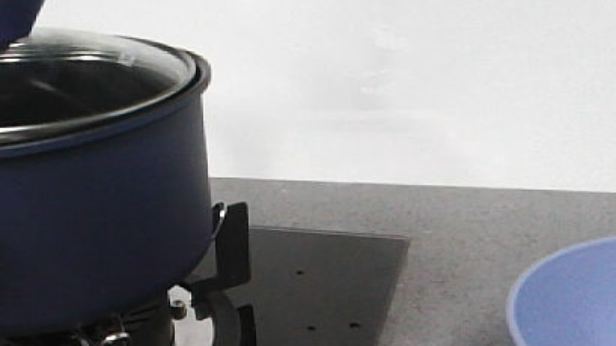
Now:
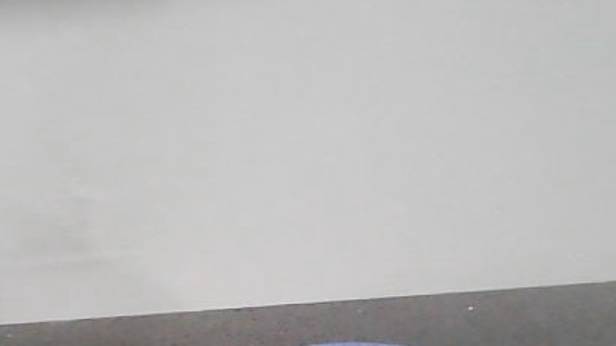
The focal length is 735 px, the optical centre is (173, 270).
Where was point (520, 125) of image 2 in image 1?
out of view
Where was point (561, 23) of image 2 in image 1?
out of view
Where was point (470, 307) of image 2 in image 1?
out of view
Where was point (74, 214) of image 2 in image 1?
[372, 66]
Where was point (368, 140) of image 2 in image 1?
out of view
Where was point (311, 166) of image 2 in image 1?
out of view
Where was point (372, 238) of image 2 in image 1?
out of view
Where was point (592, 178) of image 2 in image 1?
out of view
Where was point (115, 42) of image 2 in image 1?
out of view
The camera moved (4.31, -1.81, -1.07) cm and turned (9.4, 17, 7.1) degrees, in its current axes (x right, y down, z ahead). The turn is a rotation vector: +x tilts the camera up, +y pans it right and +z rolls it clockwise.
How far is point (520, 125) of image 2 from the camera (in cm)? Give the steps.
Match in image 1: out of view, so can't triangulate
Estimated depth ~ 54.4 cm
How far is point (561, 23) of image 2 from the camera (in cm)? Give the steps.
Match in image 1: out of view, so can't triangulate
Estimated depth ~ 51.8 cm
